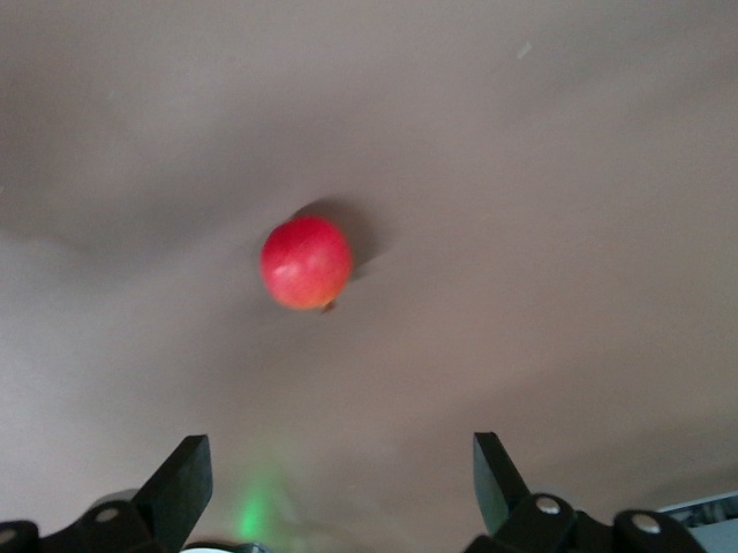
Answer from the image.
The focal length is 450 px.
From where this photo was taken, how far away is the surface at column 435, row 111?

about 345 millimetres

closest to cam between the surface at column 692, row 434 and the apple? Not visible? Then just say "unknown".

the apple

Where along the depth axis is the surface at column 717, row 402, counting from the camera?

about 519 millimetres

